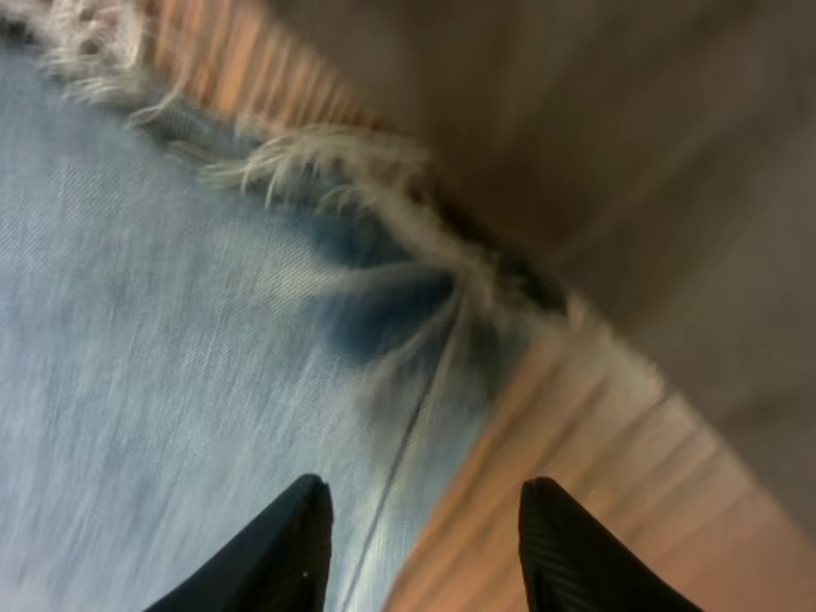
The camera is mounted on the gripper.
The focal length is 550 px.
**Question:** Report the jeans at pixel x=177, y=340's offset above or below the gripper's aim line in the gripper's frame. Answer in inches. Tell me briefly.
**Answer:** A correction of 0.5 in up.

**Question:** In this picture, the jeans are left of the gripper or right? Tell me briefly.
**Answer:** My answer: left.

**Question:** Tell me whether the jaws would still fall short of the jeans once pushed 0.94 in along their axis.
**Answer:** yes

